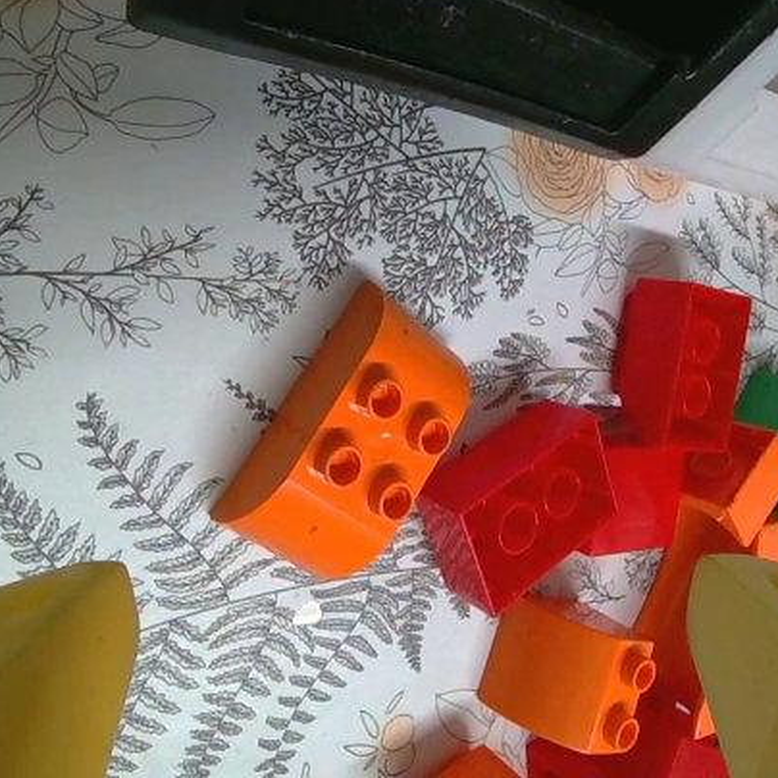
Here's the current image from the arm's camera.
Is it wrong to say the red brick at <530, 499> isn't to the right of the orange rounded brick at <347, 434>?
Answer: Yes
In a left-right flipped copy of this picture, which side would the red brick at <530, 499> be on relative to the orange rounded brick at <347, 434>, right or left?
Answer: Left
